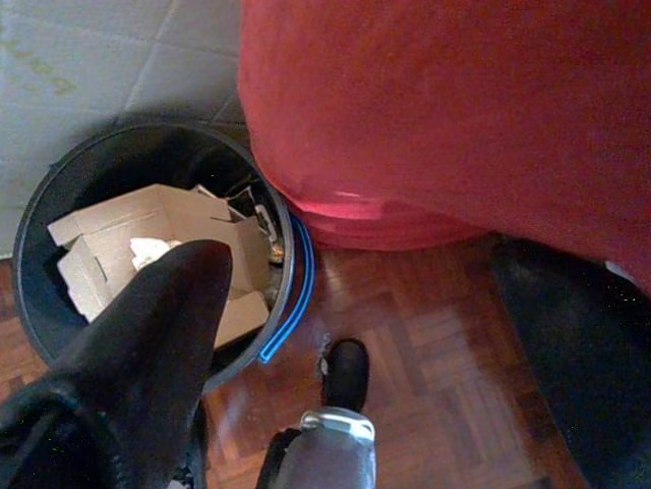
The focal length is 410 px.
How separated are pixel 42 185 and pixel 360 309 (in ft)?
1.495

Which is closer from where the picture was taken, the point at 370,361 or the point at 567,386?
the point at 567,386

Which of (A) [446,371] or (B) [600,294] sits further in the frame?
(A) [446,371]

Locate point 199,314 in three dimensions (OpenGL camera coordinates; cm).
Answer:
(-2.3, -1.4, -7.7)

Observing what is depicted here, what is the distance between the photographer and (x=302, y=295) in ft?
1.589

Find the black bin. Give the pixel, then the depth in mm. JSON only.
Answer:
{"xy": [41, 214], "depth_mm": 467}

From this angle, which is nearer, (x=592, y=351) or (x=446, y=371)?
(x=592, y=351)

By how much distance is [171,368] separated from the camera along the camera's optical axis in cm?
6.5

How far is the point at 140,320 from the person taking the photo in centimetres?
6.4

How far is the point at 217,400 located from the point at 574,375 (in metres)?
0.685

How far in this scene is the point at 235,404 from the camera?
0.672m

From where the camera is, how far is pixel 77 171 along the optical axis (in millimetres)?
471

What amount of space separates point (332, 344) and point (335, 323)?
35mm

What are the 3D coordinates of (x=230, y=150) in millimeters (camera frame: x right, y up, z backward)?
(-110, 103, -477)

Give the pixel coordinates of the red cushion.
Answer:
(447, 113)

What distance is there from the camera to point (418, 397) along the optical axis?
2.107 feet

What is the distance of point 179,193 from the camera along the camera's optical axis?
20.88 inches

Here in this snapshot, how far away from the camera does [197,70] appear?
0.436m
